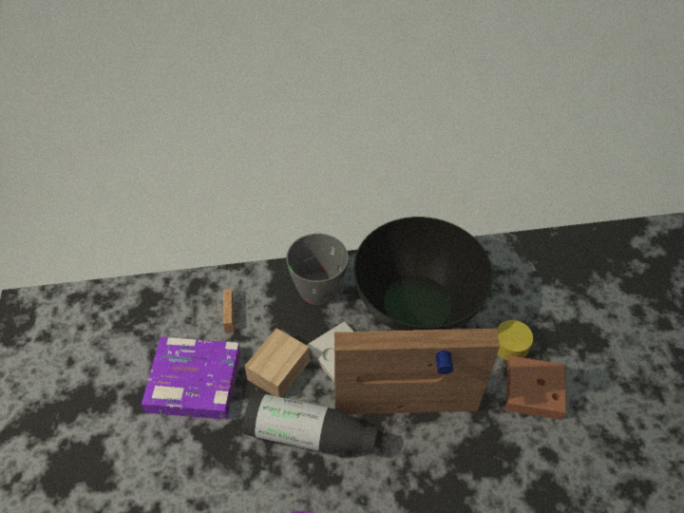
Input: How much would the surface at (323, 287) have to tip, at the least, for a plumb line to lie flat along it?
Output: 8°.
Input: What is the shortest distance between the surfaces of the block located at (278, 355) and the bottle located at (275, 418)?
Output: 12 mm.
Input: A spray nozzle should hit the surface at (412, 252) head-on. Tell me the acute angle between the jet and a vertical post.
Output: 55°.
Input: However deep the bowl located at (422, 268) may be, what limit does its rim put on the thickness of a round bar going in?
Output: 177 mm.
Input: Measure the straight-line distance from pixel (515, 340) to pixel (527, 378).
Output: 54 mm.
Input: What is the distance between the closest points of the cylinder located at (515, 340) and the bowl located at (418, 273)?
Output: 38 mm.
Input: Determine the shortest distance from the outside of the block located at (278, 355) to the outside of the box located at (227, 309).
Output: 58 mm.
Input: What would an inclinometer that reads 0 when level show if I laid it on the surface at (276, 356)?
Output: 0°.
